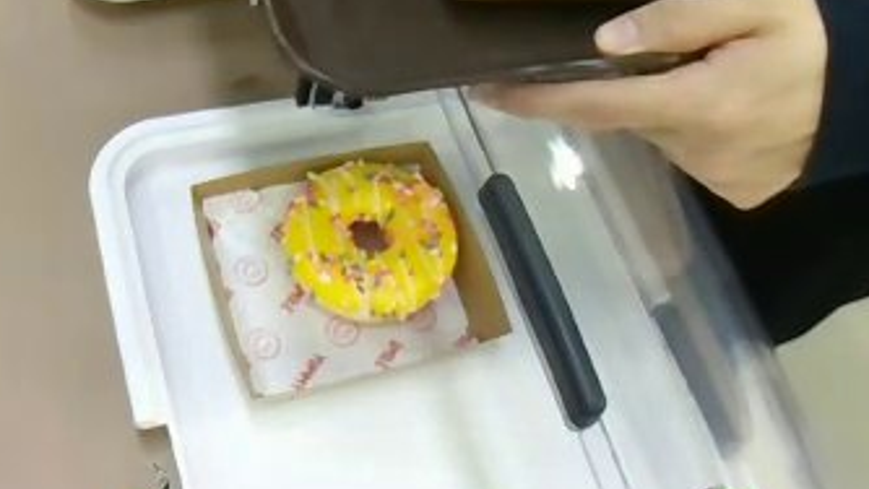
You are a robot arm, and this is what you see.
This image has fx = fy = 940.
Wider than 200 millimetres? I mean the yellow donut at (368, 232). True or false? -> false
